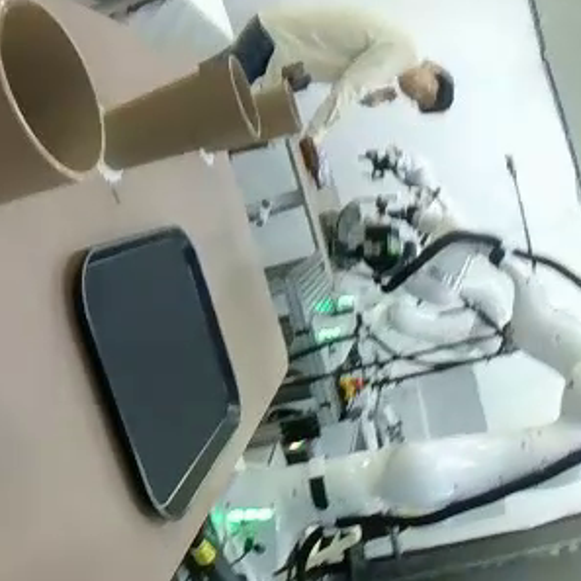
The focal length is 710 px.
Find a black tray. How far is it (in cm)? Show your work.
Location: (143, 296)
Opposite edges: (123, 240), (199, 483)
Apparent span = √((199 - 123)² + (483 - 240)²) = 255 px
Physical span ≈ 26.1 cm
Depth = focal length × physical span / apparent span = 710 × 26.1 / 255 = 72.7 cm
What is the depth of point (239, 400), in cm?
99.2
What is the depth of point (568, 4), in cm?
319.9
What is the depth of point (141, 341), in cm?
69.6
